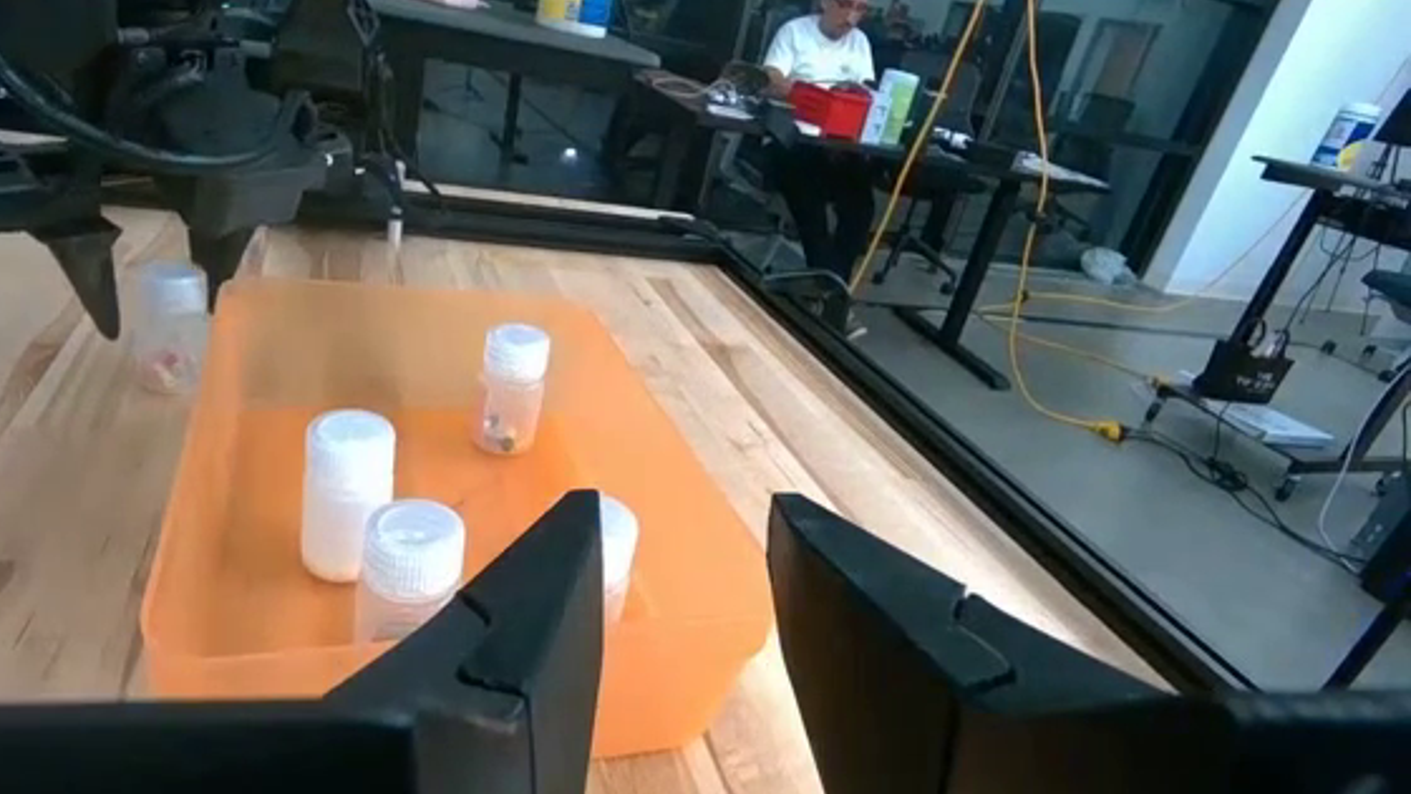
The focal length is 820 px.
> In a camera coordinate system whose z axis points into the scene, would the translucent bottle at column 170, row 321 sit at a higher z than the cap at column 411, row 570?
yes
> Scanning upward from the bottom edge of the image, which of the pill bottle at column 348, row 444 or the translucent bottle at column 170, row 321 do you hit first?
the pill bottle
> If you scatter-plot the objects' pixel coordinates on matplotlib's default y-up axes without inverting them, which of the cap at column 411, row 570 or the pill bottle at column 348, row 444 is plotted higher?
the cap
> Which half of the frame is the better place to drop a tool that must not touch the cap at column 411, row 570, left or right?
right
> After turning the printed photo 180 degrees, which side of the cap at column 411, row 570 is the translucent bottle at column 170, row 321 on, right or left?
right
